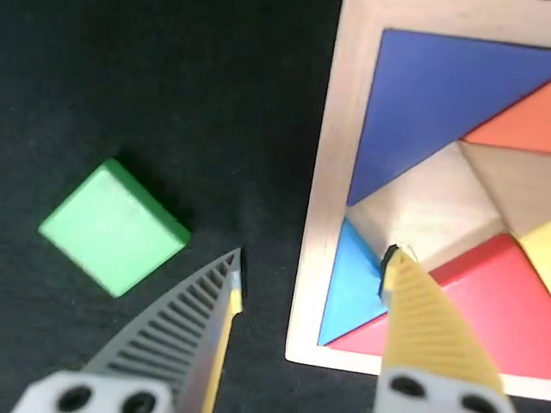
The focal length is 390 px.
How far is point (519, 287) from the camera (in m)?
0.117
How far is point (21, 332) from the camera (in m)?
0.163
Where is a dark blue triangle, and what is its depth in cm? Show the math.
Position in the image: (439, 95)
Edges: (388, 29), (456, 139)
Size in the image = sqrt((456 - 388)^2 + (139 - 29)^2) = 129 px
Physical size ≈ 3.5 cm
Depth = focal length * physical size / size in the image = 390 * 3.5 / 129 = 10.6 cm
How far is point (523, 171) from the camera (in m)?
0.106
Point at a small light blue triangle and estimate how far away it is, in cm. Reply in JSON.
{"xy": [353, 288], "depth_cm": 12.9}
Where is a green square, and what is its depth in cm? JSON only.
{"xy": [113, 227], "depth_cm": 12.5}
